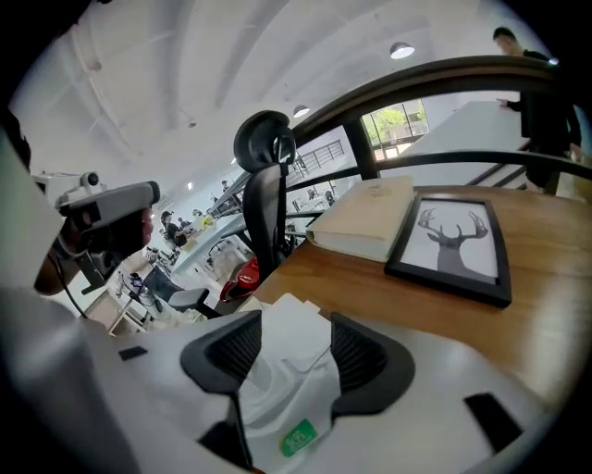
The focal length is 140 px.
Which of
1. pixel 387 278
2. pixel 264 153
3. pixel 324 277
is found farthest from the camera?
pixel 264 153

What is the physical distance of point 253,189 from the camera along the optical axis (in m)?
0.263

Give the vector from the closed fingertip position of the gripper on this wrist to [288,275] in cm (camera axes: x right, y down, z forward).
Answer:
(-0.9, 1.1, 15.2)

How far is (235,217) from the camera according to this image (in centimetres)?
122.6

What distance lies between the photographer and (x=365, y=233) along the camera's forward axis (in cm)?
17.6

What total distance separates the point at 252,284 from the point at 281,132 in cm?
68.9

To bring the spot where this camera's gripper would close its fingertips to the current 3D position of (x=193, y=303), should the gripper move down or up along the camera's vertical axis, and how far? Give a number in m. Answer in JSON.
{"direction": "down", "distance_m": 0.161}

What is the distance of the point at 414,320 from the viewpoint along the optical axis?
0.104 meters

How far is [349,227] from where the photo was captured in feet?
0.679

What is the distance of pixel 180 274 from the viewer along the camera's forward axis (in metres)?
0.916

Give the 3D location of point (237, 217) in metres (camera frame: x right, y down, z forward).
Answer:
(-0.529, -0.218, 1.187)

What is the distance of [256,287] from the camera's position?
724 mm

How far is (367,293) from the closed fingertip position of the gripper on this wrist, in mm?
111

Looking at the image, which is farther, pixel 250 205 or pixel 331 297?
pixel 250 205

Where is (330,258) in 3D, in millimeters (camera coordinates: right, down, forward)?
(61, 31, 243)

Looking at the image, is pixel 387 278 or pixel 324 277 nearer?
pixel 387 278

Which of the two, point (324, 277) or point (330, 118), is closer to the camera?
point (324, 277)

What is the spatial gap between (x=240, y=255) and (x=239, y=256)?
2.6cm

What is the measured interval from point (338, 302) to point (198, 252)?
1.196m

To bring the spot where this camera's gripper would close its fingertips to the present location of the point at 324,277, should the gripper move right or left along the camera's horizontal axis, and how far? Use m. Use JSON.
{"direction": "right", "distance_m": 0.051}

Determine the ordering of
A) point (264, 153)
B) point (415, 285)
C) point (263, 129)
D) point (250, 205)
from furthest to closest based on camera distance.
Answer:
1. point (264, 153)
2. point (263, 129)
3. point (250, 205)
4. point (415, 285)

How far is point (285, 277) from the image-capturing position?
0.257 metres

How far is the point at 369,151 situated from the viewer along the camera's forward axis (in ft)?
1.181

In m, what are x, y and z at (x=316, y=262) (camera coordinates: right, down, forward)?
(0.037, 0.038, 0.252)

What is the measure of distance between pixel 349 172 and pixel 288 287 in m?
0.452

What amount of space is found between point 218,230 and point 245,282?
0.621m

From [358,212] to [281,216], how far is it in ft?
1.746
